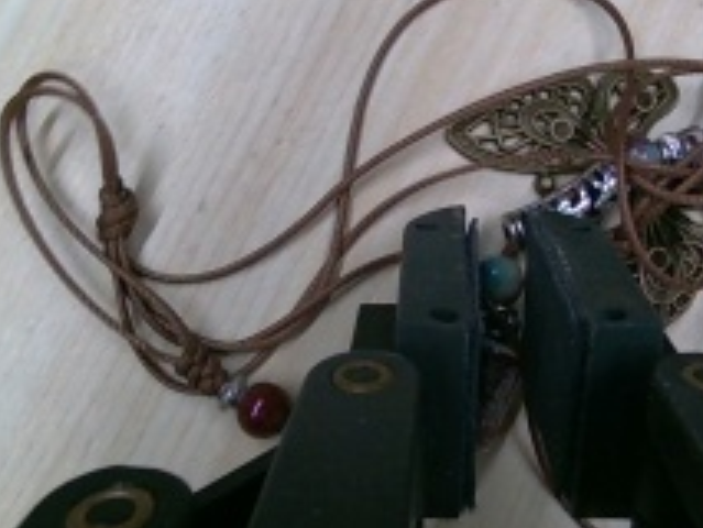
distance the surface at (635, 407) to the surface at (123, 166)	0.08m.
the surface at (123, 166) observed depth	0.11m.
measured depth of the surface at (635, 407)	0.08m.
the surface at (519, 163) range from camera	0.11m.
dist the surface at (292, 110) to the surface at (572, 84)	0.04m.
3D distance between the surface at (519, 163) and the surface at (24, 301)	0.08m.
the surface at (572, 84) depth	0.11m.
